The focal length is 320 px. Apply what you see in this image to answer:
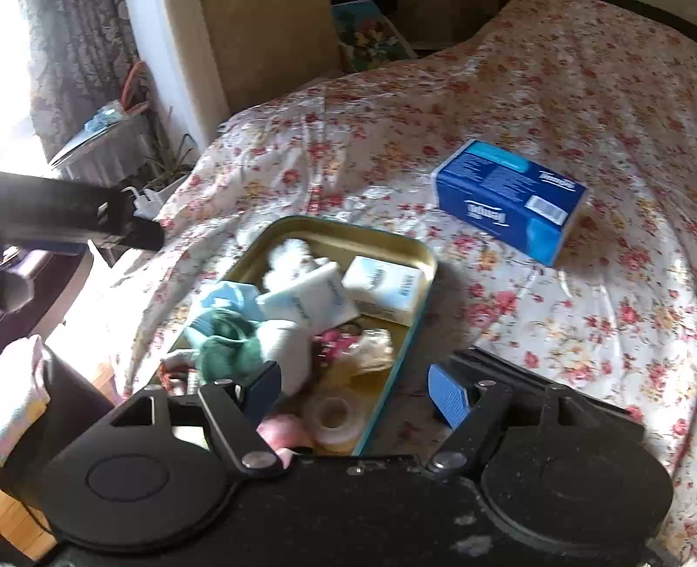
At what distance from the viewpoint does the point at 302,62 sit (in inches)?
23.11

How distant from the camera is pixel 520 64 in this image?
538 mm

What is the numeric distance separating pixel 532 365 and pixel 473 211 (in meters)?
0.172

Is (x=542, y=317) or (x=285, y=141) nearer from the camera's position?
(x=542, y=317)

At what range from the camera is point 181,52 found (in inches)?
15.70

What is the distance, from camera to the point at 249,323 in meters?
0.225

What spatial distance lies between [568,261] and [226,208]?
1.512ft

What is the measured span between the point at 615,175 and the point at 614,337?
307 mm

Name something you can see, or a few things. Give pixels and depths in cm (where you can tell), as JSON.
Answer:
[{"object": "gold metal tray", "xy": [425, 266], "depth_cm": 32.2}, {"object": "blue face mask", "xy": [229, 297], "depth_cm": 26.1}, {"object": "white plush toy", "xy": [288, 257]}, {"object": "tape roll", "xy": [333, 415], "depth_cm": 22.6}, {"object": "blue Tempo tissue box", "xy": [510, 201], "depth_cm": 28.4}]

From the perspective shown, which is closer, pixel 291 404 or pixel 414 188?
pixel 291 404

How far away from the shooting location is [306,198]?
1.392 feet

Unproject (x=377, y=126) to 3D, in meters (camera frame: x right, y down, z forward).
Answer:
(0.029, -0.227, 0.423)

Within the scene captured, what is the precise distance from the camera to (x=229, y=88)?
1.651ft

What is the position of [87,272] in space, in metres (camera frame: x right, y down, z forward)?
(-0.782, -0.040, 0.704)

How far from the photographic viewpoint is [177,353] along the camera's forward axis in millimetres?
224

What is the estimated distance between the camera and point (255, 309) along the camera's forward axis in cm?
26.1

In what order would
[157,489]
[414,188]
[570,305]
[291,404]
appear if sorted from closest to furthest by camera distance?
[157,489]
[291,404]
[570,305]
[414,188]

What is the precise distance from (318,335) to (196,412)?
19.2 centimetres
